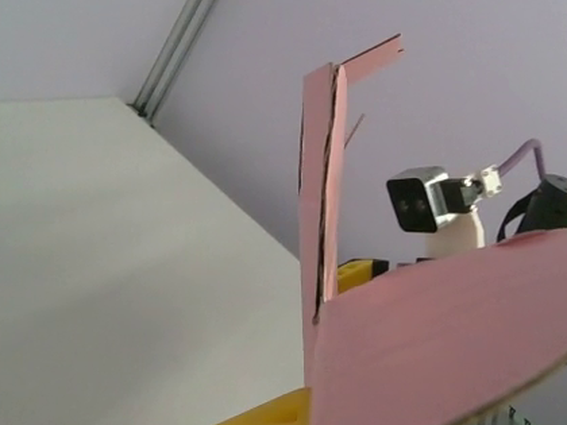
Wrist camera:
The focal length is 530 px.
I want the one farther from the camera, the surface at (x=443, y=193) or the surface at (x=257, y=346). The surface at (x=257, y=346), it's more distant.
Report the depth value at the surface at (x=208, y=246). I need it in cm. Roughly 70 cm.
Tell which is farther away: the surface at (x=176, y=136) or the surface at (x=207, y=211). Looks like the surface at (x=176, y=136).
